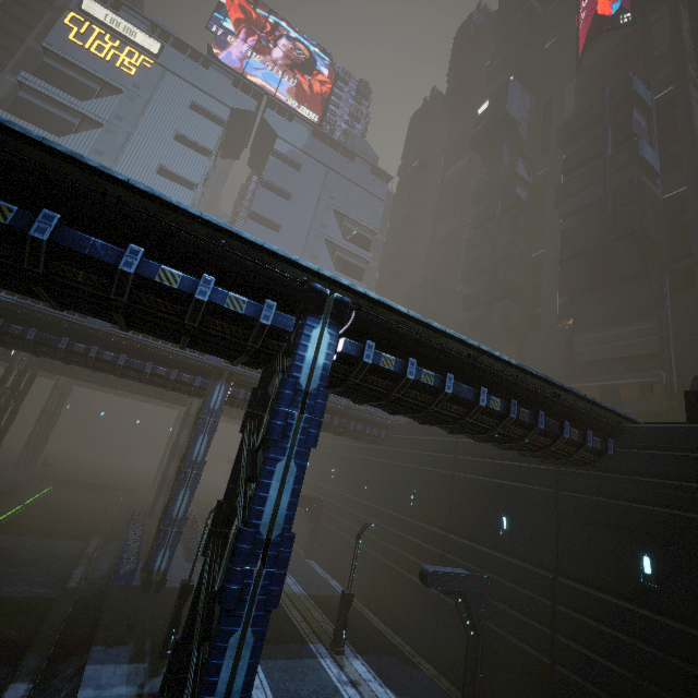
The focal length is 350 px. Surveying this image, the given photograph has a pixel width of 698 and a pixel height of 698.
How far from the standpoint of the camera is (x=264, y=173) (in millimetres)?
53344

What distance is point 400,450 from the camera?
24.4 m

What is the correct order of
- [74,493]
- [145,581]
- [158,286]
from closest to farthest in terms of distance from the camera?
[158,286], [145,581], [74,493]

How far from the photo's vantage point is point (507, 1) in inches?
2276

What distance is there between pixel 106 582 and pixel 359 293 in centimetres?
2161

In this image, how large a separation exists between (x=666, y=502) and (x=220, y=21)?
77422 millimetres

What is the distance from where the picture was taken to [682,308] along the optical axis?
25703mm

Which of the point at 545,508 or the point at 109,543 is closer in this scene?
the point at 545,508

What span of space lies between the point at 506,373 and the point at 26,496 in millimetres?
40439

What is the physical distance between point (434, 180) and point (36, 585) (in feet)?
244

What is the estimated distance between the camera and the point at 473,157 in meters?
58.0

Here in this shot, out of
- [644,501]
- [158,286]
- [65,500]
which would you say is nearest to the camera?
[158,286]

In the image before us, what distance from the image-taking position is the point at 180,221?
281 inches

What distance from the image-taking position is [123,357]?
18.9 m

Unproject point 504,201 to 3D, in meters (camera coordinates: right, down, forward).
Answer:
(18.84, -17.92, 42.31)

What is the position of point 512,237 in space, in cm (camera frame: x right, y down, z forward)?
(1851, -1269, 3962)

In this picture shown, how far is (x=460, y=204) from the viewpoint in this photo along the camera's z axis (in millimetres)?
55500

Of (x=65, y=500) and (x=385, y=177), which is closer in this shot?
(x=65, y=500)

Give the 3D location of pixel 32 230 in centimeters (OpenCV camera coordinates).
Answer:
(-529, -197, 582)

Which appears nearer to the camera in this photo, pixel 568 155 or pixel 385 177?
pixel 568 155

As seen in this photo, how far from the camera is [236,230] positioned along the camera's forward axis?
22.7 ft

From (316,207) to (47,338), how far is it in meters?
46.2

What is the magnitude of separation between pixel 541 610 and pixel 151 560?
60.1ft
